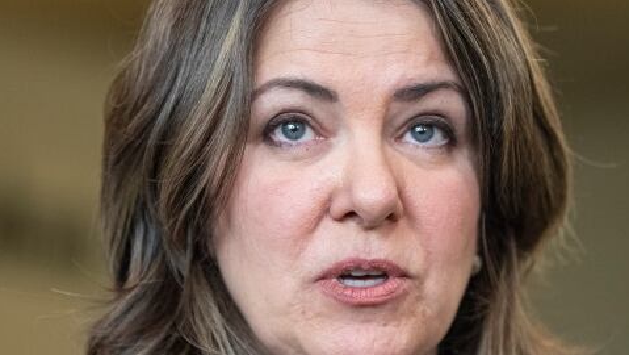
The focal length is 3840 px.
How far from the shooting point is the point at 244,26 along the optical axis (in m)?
4.49

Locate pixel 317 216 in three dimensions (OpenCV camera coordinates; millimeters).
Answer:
(3, 44, 4340)

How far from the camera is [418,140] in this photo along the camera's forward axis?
14.8 ft

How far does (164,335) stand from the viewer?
4680 millimetres

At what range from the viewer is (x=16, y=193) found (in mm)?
16384

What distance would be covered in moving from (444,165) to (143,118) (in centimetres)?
38

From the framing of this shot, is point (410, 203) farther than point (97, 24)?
No

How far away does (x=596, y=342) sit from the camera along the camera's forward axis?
58.1 ft

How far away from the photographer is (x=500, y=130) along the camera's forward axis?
4651 millimetres

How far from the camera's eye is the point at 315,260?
4.35 m

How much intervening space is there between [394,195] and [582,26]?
1188cm

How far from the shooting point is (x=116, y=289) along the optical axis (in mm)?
4802

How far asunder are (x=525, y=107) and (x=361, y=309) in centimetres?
47

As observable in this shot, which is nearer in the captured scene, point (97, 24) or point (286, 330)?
point (286, 330)

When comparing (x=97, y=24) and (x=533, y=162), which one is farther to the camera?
(x=97, y=24)

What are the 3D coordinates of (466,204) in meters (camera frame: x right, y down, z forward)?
(0.18, 0.03, 4.58)

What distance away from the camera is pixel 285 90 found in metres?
4.44

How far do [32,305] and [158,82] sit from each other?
11839 millimetres

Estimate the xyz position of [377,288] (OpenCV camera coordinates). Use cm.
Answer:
(7, 13, 437)

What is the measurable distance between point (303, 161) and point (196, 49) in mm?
268

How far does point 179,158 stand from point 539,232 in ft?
2.07
